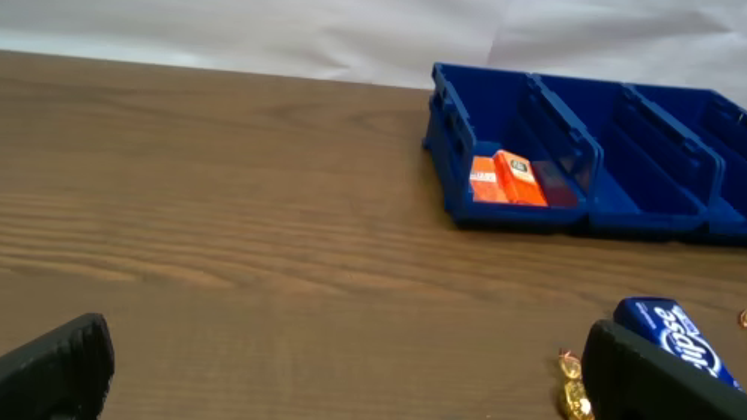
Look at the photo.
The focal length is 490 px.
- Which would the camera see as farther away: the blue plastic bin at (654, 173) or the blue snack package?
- the blue plastic bin
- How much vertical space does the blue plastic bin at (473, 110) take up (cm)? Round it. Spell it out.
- nine centimetres
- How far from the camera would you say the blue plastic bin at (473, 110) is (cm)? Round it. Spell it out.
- forty-eight centimetres
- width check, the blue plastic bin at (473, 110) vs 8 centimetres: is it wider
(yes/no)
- yes
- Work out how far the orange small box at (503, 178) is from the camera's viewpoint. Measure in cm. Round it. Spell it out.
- forty-one centimetres
